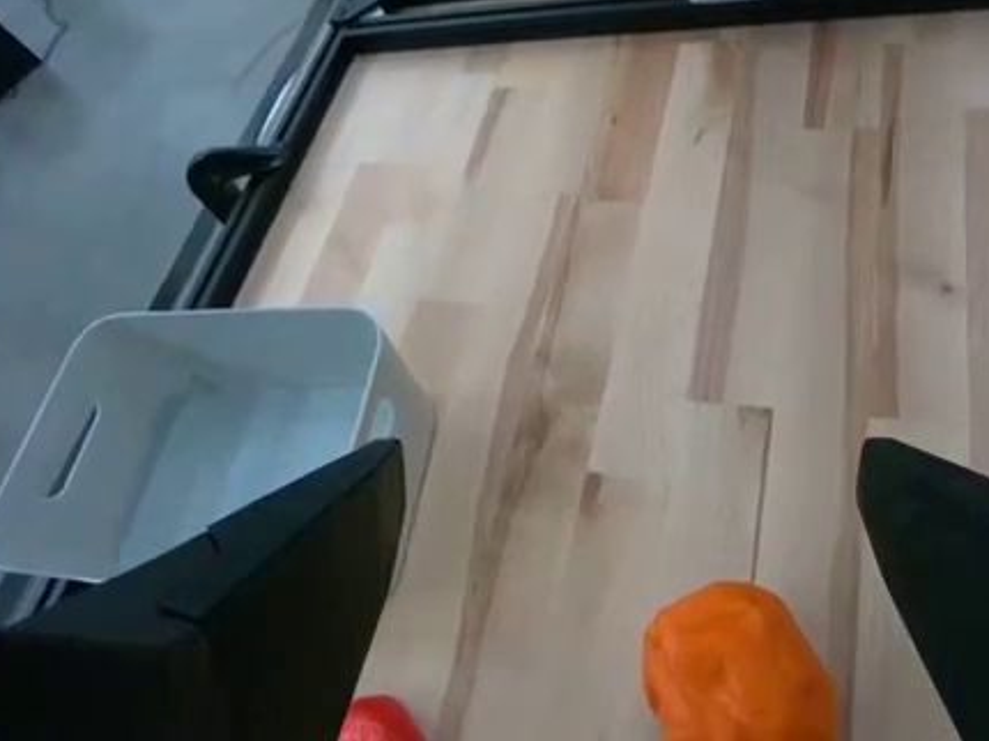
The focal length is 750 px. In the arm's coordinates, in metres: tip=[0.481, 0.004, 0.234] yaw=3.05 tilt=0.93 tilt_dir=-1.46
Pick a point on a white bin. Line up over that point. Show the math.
White bin: at (194, 433)
Where the gripper would land: (736, 657)
Error right in the image ~ -0.312 m
Error up in the image ~ 0.147 m
Image right, in the arm's axes = (cos(yaw), sin(yaw)) = (cos(3.05), sin(3.05)) = (-0.996, 0.091)
Image up, in the arm's axes = (-sin(yaw), cos(yaw)) = (-0.091, -0.996)
Move = error right * image right + error up * image up = -0.312 * (-0.996, 0.091) + 0.147 * (-0.091, -0.996) = (0.297, -0.175) m
New position = tip + move = (0.481, 0.004) + (0.297, -0.175) = (0.778, -0.171) m
Length of the move = sqrt(0.297**2 + (-0.175)**2) = 0.345 m
Lined up before moving (within 0.02 m)? 0.345 >= 0.02, so no
